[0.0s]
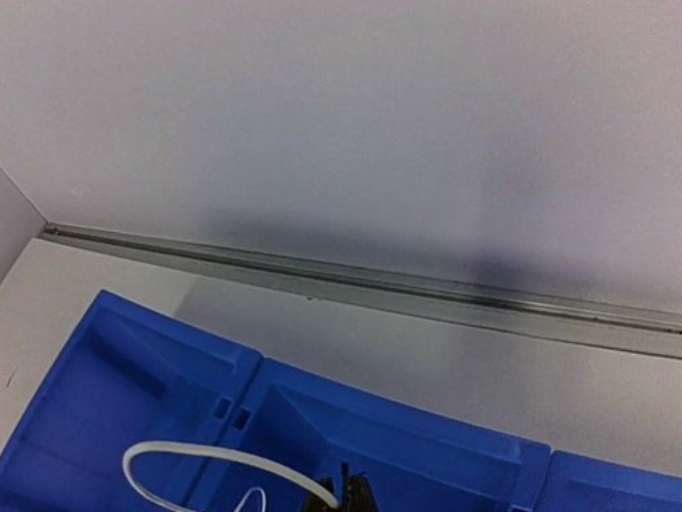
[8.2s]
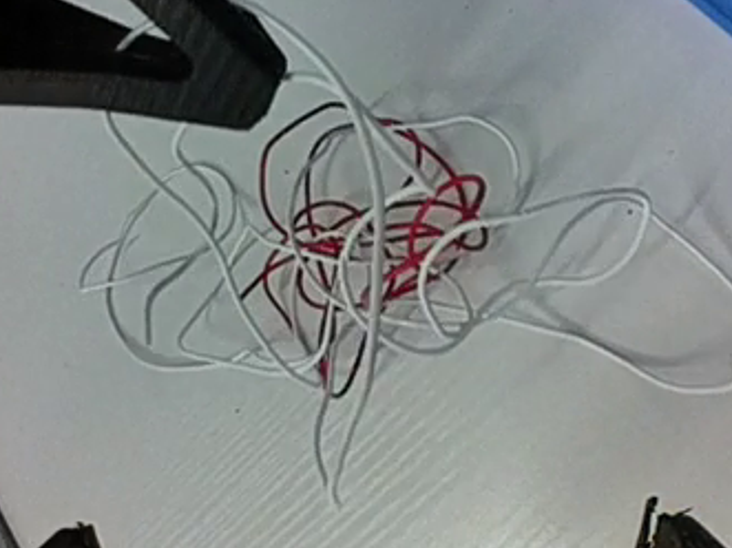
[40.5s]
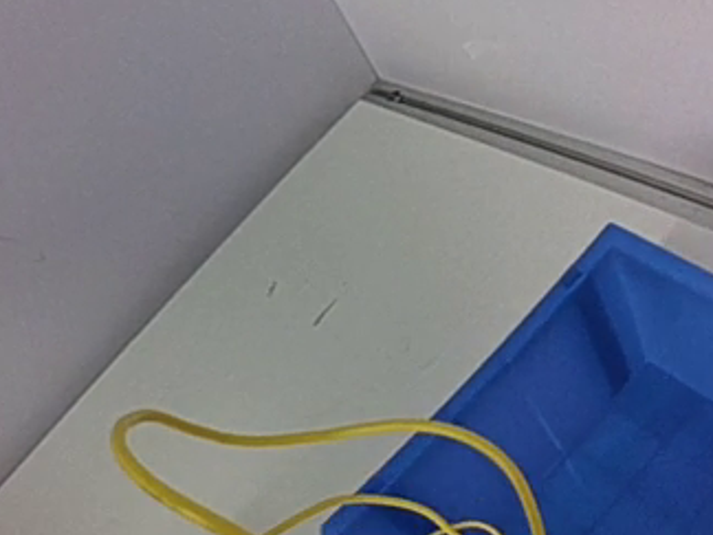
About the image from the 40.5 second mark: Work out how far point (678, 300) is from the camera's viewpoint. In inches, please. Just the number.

13.2

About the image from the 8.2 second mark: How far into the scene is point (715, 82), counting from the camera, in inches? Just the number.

9.2

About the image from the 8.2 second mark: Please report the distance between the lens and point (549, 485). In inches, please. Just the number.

9.3

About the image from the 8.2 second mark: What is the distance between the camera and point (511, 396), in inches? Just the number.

9.7

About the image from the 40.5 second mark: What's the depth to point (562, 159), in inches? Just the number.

22.5

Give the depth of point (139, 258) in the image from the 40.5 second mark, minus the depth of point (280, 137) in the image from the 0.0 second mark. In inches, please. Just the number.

12.9

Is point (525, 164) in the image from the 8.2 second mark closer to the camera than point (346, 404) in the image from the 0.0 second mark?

no

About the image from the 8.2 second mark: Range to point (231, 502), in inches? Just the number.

11.1

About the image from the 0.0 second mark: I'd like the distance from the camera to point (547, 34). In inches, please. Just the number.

7.7

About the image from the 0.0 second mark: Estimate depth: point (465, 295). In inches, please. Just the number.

14.8

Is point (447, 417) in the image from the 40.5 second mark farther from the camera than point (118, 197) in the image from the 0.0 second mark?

no

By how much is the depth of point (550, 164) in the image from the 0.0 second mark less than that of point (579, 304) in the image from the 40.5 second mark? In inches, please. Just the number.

3.9

